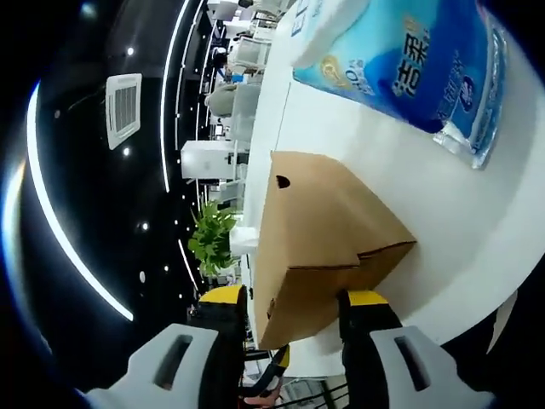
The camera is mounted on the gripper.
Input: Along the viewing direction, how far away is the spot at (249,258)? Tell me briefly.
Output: Estimated at 1.07 m.
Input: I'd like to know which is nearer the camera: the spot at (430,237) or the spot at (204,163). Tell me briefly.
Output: The spot at (430,237) sits closer.
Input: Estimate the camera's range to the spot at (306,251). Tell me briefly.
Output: Looks like 0.09 m.
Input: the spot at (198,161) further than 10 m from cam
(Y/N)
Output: N
